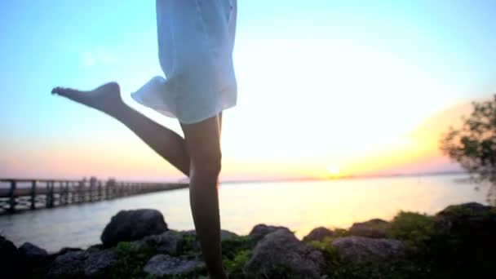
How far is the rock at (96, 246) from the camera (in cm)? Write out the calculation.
Opposite edges: (86, 249), (103, 246)
Physical size ≈ 34.3 cm
Size in pixels = sqrt((103 - 86)^2 + (249 - 246)^2) = 17 px
Focal length ≈ 340 px
Depth = focal length * physical size / size in pixels = 340 * 34.3 / 17 = 686.0 cm
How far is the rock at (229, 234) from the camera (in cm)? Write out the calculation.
Opposite edges: (220, 234), (239, 236)
Physical size ≈ 31.4 cm
Size in pixels = sqrt((239 - 220)^2 + (236 - 234)^2) = 19 px
Depth = focal length * physical size / size in pixels = 340 * 31.4 / 19 = 561.9 cm
